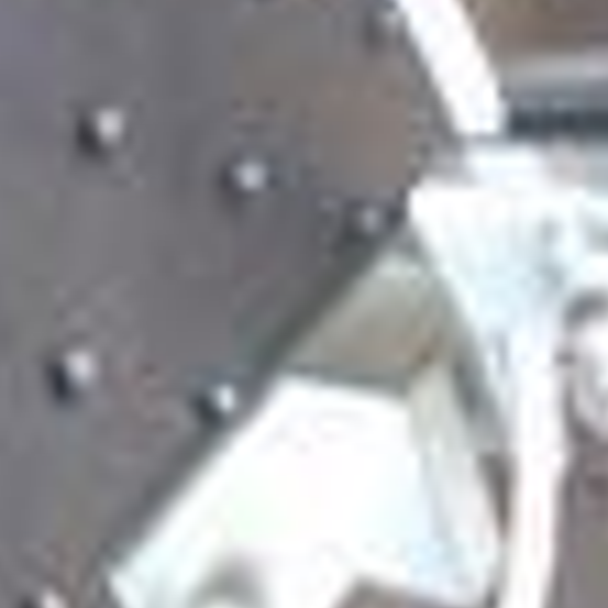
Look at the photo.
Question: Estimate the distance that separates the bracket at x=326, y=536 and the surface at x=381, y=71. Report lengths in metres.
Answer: 0.057 m

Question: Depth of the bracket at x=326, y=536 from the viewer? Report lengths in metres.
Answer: 0.180 m

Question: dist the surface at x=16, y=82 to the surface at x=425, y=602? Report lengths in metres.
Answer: 0.098 m

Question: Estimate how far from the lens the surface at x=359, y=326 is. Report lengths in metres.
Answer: 0.182 m

